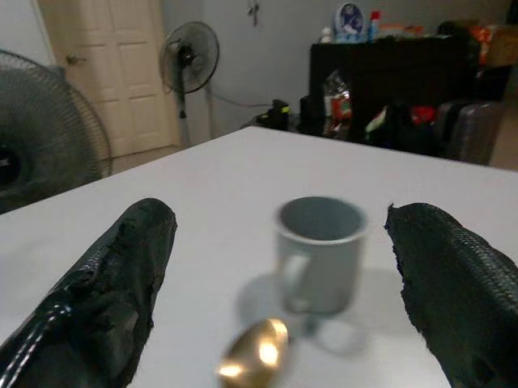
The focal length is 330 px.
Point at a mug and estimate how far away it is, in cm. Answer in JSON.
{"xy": [316, 250], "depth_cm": 26.2}
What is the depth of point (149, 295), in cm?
7.7
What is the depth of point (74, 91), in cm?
72.1
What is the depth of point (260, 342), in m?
0.263
